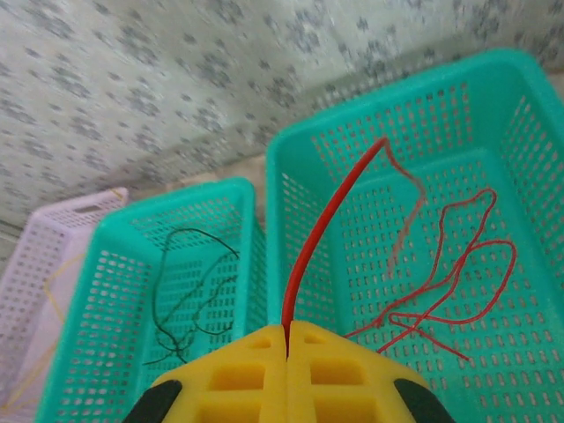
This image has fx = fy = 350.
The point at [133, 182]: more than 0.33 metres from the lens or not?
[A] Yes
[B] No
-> A
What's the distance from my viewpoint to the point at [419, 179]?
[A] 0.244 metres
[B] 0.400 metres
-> B
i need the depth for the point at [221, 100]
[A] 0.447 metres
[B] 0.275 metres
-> A
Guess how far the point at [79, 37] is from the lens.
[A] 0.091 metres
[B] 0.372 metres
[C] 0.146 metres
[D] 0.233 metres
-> B
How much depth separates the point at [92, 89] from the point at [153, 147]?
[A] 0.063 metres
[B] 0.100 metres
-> B
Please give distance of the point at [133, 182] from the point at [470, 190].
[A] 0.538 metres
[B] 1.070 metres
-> A
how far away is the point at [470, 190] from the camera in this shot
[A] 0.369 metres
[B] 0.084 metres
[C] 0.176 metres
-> A
